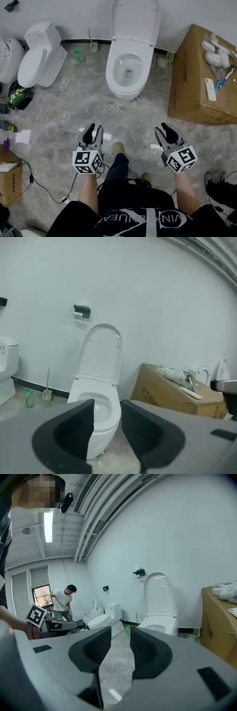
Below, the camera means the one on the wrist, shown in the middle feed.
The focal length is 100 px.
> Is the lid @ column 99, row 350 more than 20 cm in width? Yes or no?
Yes.
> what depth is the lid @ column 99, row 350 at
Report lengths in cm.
93.4 cm.
